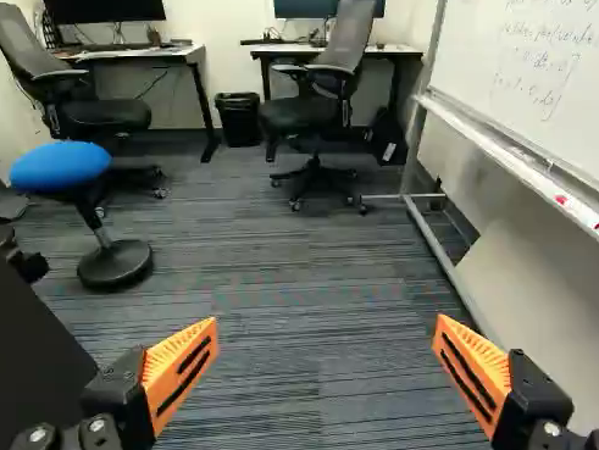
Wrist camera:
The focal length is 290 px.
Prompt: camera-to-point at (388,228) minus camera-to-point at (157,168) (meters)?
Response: -0.64m

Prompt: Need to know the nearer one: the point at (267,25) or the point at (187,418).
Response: the point at (187,418)

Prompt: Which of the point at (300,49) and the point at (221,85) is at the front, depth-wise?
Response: the point at (300,49)

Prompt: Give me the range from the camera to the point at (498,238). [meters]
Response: 1.10m

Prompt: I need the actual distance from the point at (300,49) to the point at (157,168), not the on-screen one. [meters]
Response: 1.36m

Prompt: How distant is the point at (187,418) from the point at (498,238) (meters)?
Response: 1.30m

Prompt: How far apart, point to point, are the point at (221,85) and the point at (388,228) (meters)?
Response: 2.02m

